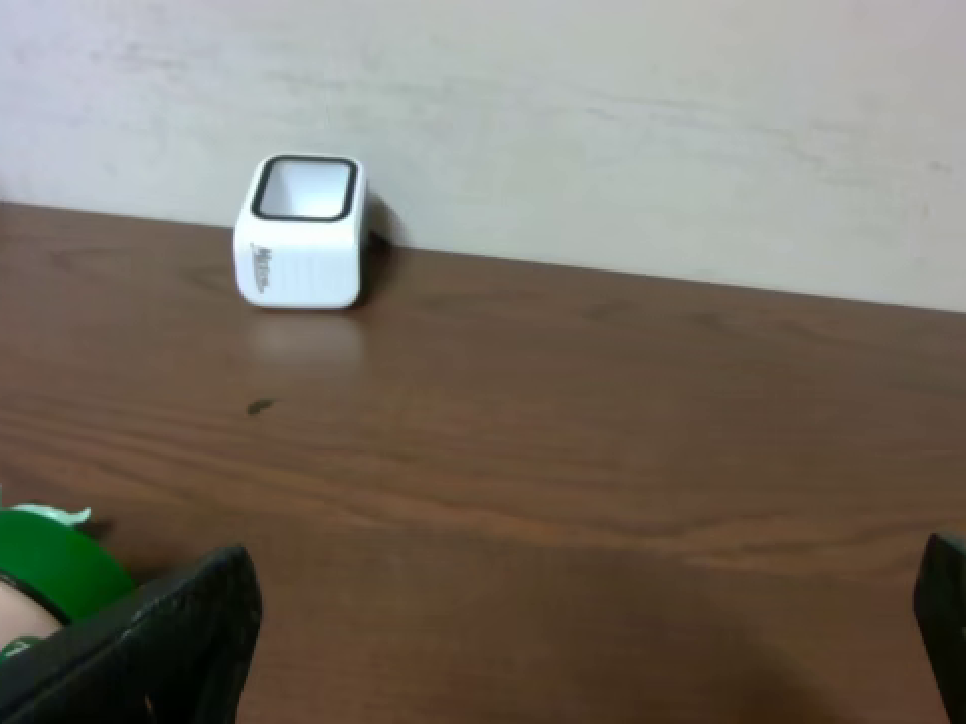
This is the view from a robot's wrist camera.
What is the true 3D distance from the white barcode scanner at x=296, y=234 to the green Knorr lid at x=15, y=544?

They're about 11.6 in apart.

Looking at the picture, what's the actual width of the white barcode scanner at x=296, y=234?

Looks like 3.4 in.

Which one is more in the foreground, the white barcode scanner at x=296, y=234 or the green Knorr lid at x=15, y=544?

The green Knorr lid is nearer the lens.

